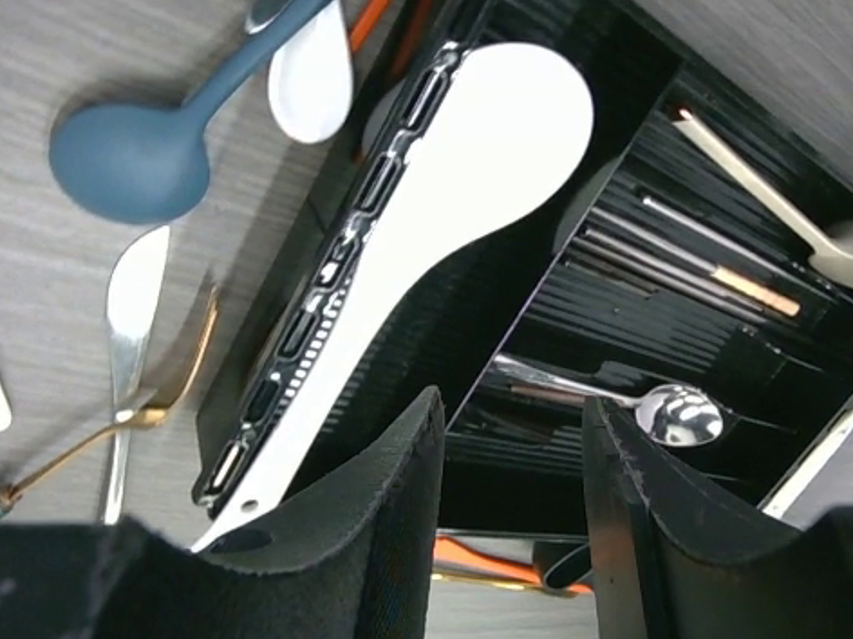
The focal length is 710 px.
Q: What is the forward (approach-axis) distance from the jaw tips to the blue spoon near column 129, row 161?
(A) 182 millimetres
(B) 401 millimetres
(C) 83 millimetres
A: C
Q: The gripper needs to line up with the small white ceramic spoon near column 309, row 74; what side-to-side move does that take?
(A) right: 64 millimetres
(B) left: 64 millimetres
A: B
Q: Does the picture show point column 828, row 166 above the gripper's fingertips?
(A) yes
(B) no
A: A
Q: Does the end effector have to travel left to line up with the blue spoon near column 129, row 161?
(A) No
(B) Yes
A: B
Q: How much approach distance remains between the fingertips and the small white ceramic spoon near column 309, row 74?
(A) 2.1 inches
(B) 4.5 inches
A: B
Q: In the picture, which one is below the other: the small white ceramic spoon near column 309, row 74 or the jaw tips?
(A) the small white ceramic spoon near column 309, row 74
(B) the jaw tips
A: B
